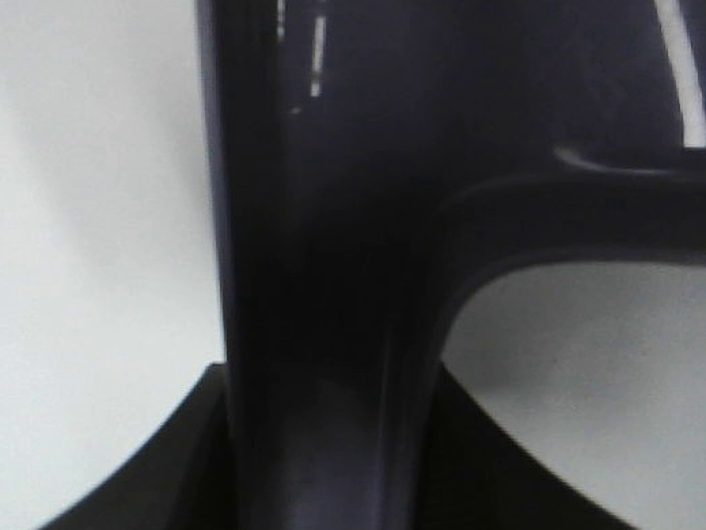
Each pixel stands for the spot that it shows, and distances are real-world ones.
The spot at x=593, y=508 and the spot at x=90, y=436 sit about 16 centimetres from each other.
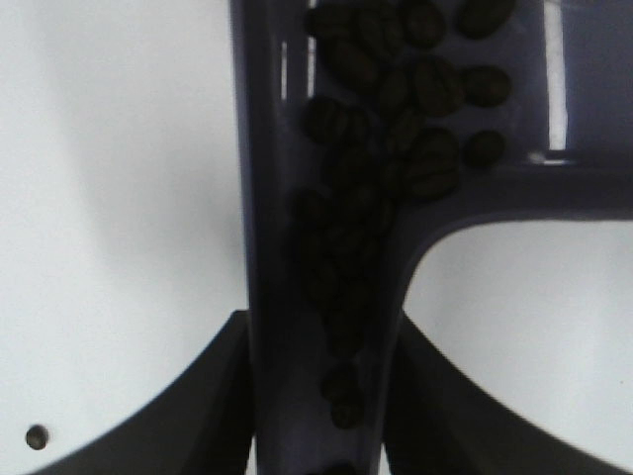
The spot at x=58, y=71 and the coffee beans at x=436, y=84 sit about 11 centimetres from each other.
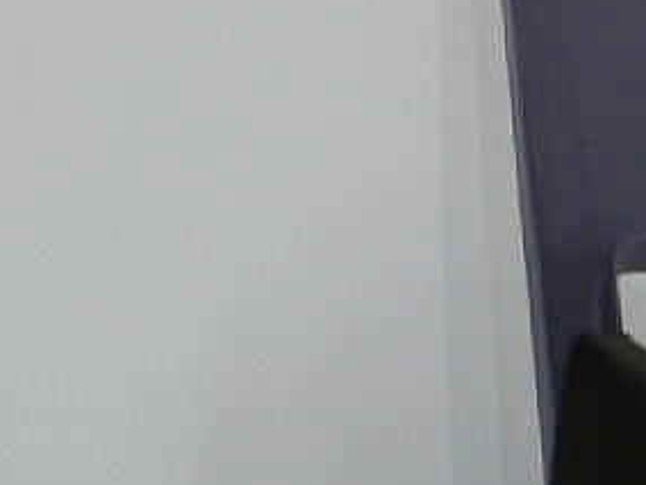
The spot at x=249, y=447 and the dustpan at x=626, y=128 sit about 22 centimetres from each other.
